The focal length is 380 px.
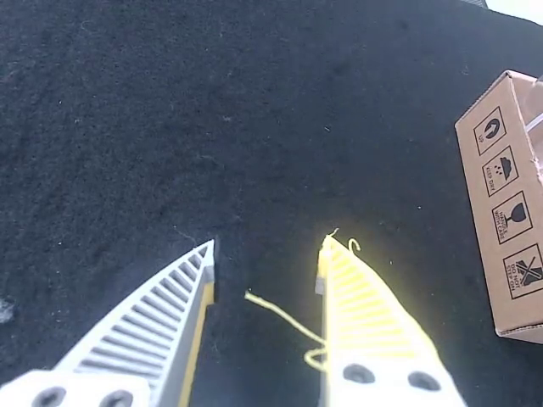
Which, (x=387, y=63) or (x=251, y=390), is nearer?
(x=251, y=390)

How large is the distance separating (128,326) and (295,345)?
0.361 ft

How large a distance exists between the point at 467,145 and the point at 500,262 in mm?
88

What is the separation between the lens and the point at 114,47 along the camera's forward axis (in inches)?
10.03

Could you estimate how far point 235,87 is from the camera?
0.259m

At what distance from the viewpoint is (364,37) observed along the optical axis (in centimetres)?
31.7

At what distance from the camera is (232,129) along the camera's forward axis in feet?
0.788

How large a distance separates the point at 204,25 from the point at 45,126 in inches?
5.38

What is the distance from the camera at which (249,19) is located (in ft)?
0.981

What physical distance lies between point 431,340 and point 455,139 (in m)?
0.149

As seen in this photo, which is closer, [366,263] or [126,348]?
[126,348]

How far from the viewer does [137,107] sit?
23.3cm

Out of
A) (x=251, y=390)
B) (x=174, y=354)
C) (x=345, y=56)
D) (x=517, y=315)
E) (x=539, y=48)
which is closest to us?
(x=174, y=354)

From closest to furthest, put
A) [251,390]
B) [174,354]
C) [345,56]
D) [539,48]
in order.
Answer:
[174,354] < [251,390] < [345,56] < [539,48]

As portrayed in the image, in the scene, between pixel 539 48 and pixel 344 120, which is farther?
pixel 539 48

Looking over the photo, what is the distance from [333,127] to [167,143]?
10.9cm

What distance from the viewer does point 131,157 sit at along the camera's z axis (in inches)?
8.44

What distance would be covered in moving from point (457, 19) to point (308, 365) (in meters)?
0.343

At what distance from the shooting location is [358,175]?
0.243 meters

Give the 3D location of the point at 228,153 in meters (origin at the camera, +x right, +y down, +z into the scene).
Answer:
(-0.020, -0.026, 0.230)

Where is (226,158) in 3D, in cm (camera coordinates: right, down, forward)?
(-2.1, -2.4, 22.8)

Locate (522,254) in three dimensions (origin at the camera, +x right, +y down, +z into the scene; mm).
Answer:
(138, 30, 205)

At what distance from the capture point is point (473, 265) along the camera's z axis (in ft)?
0.743
